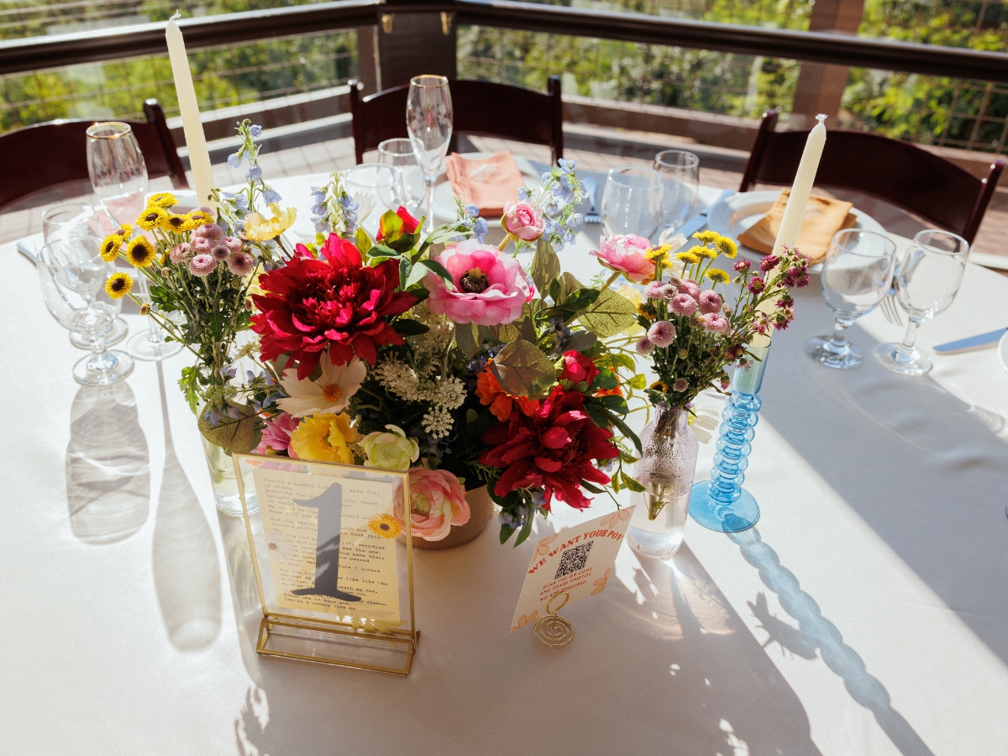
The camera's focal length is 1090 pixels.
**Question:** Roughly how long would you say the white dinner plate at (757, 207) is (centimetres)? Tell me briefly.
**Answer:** Roughly 24.0 centimeters at its longest.

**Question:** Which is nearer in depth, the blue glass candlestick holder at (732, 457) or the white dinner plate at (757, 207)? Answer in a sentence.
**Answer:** The blue glass candlestick holder is the nearer one.

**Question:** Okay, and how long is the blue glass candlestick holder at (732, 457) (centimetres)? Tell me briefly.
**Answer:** About 17.8 centimeters.

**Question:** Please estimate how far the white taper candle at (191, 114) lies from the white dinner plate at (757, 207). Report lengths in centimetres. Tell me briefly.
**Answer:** About 78.8 centimeters, straight-line.

